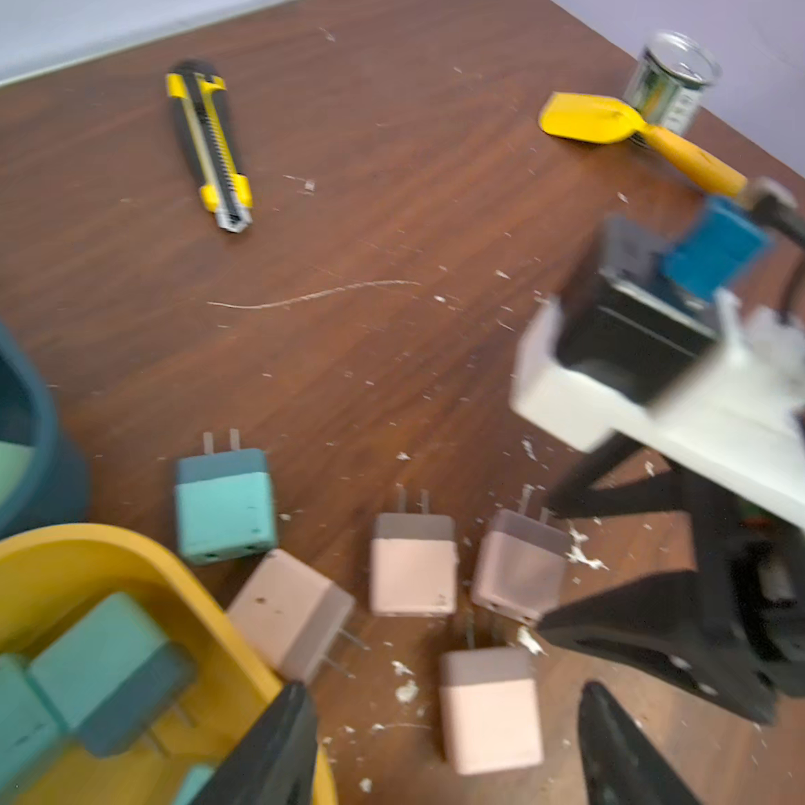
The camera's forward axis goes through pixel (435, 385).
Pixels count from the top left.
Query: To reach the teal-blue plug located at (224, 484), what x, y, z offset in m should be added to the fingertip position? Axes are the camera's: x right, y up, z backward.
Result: (-0.102, 0.024, -0.127)
